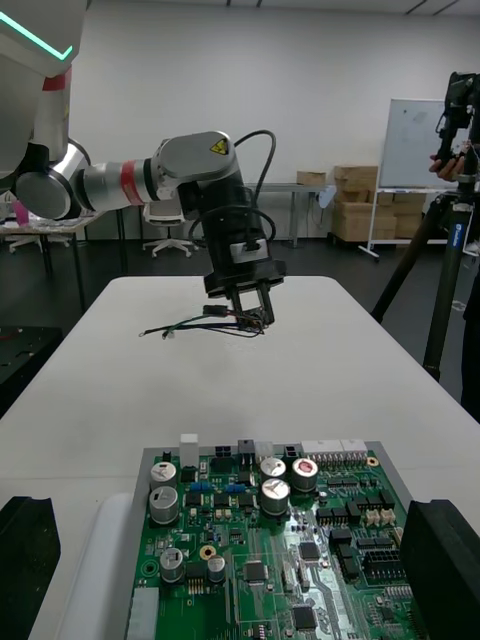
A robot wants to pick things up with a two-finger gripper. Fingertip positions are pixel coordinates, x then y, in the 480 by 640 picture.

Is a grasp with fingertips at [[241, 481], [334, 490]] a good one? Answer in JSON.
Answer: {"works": true}

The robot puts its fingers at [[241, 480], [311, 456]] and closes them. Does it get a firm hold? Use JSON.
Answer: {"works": false, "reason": "blocked"}

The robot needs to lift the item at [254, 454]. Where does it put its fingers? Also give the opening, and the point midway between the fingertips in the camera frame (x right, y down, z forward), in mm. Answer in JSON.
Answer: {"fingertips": [[219, 441], [325, 488]], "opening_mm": 88, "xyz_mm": [26, 106, 292]}

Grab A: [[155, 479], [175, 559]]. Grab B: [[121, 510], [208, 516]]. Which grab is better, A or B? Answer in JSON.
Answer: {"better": "B", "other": "blocked"}

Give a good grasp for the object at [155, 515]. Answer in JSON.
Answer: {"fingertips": [[133, 516], [194, 505]]}

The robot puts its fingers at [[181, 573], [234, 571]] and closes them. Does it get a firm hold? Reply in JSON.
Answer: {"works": false, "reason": "finger_hits_object"}

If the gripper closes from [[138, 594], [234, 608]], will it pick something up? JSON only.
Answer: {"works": false, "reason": "slips"}

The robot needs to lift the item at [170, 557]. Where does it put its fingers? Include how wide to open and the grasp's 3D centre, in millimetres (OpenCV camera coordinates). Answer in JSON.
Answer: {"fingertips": [[187, 605], [198, 543]], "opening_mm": 35, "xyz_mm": [-23, 140, 217]}

